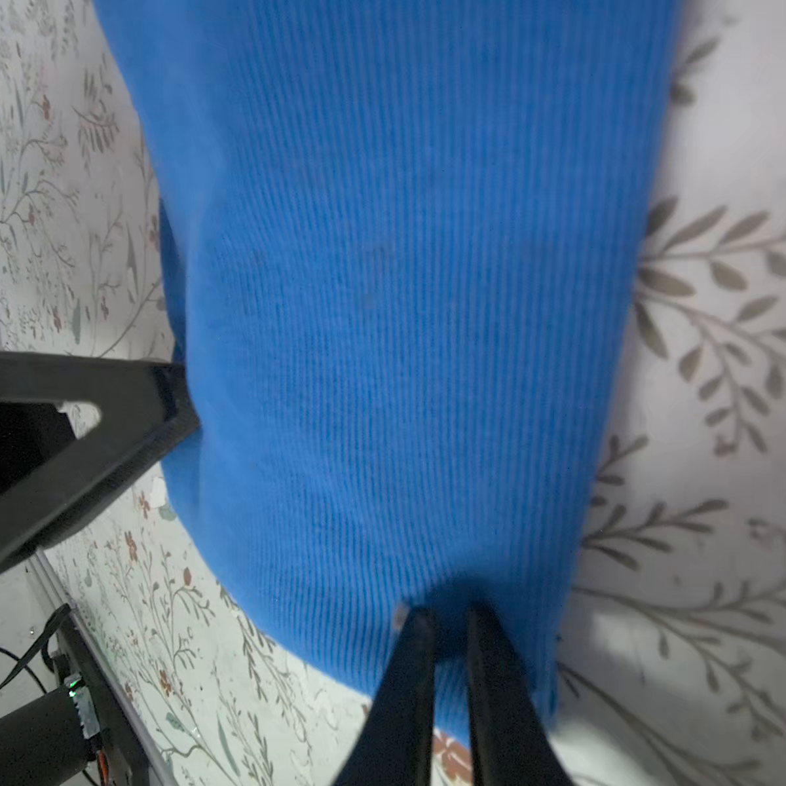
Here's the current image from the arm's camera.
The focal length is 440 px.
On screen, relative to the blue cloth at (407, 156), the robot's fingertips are lower.
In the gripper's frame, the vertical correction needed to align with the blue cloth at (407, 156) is 3.4in up.
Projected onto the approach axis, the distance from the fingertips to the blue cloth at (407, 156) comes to 0.8in.
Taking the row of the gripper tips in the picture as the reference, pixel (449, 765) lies below it.
